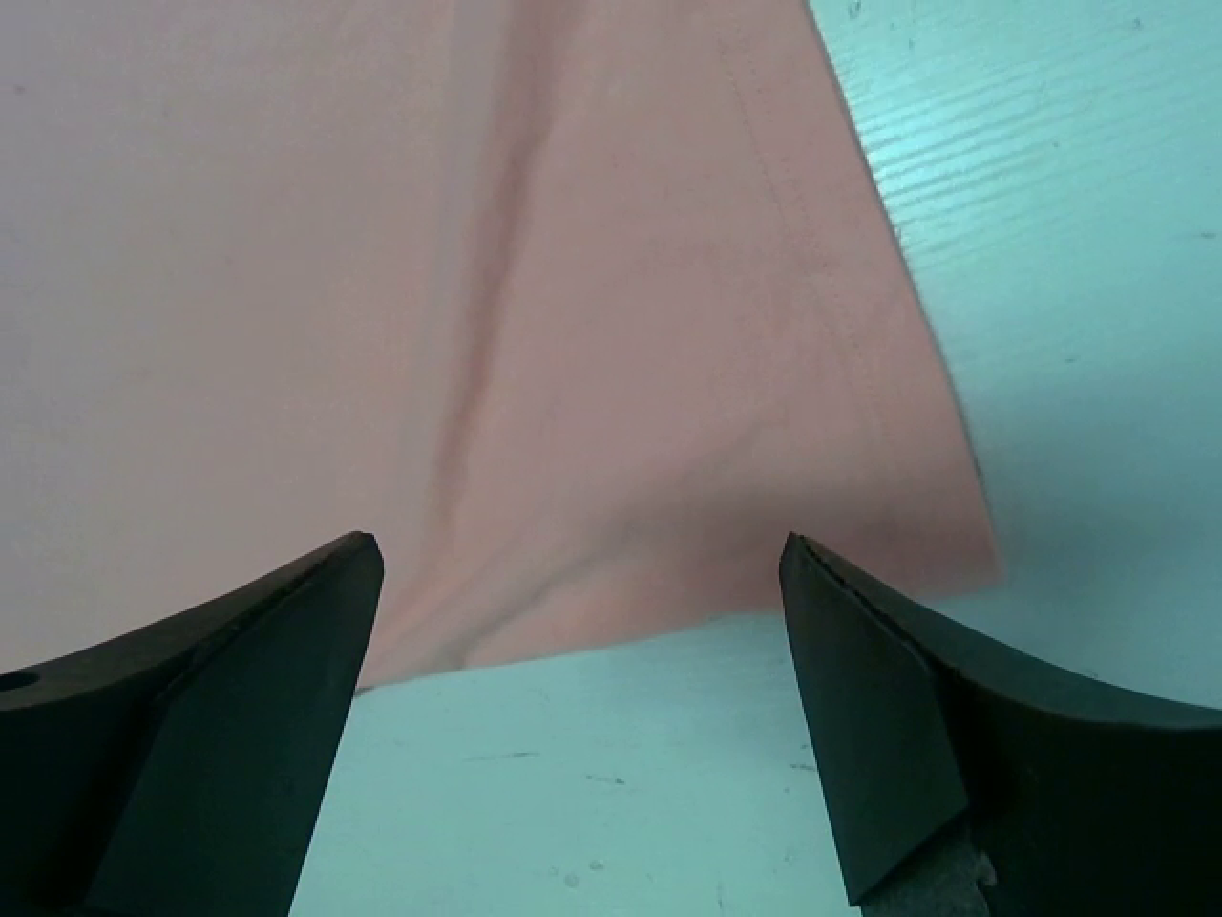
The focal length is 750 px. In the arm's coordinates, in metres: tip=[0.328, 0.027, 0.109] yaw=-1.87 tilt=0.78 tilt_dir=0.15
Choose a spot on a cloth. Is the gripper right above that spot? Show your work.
Cloth: at (524, 291)
Going straight down, the gripper lands at: (714, 465)
Error right in the picture ≈ -0.067 m
Error up in the picture ≈ 0.055 m
Picture right, in the arm's axes = (cos(yaw), sin(yaw)) = (cos(-1.87), sin(-1.87)) = (-0.295, -0.956)
Picture up, in the arm's axes = (-sin(yaw), cos(yaw)) = (0.956, -0.295)
Move = error right × picture right + error up × picture up = -0.067 × (-0.295, -0.956) + 0.055 × (0.956, -0.295) = (0.072, 0.048) m
Target = tip + move = (0.328, 0.027) + (0.072, 0.048) = (0.400, 0.075) m
Distance to move = √(0.072² + 0.048²) = 0.087 m
Lined up (within 0.02 m)? 0.087 ≥ 0.02, so no
